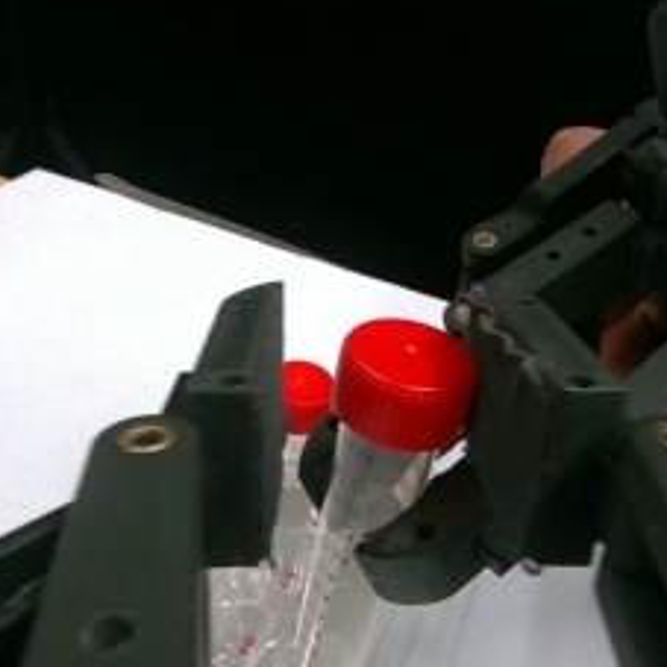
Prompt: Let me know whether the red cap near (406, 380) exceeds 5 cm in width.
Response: no

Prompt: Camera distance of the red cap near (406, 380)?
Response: About 0.091 m from the camera.

